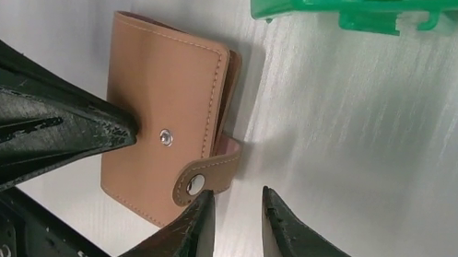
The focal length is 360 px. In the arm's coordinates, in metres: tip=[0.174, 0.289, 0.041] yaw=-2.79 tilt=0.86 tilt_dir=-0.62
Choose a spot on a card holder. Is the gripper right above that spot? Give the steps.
Card holder: at (172, 77)
Going straight down, the gripper lands at: (274, 179)
Offset right in the image ≈ -0.044 m
Offset up in the image ≈ 0.048 m
Image right, in the arm's axes = (cos(yaw), sin(yaw)) = (cos(-2.79), sin(-2.79)) = (-0.939, -0.344)
Image up, in the arm's axes = (-sin(yaw), cos(yaw)) = (0.344, -0.939)
Move = offset right × image right + offset up × image up = -0.044 × (-0.939, -0.344) + 0.048 × (0.344, -0.939) = (0.058, -0.030) m
Target = tip + move = (0.174, 0.289) + (0.058, -0.030) = (0.232, 0.259) m
Length of the move = √(0.058² + (-0.030)²) = 0.065 m
Lined up (within 0.02 m)? 0.065 ≥ 0.02, so no
